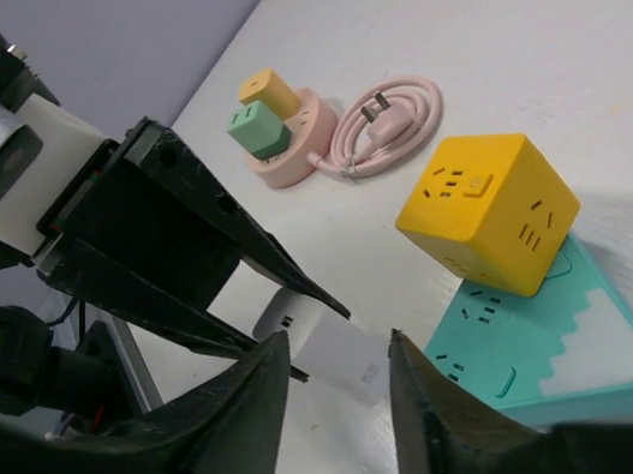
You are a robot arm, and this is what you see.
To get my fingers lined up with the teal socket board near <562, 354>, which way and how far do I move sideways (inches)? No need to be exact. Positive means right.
4

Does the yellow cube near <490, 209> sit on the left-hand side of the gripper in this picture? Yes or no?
no

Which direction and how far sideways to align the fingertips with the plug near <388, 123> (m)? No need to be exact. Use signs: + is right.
0.03

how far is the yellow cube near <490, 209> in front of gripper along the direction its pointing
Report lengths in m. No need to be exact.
0.08

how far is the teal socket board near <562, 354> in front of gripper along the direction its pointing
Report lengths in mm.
34

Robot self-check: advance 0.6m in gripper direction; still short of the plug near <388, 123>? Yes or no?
no

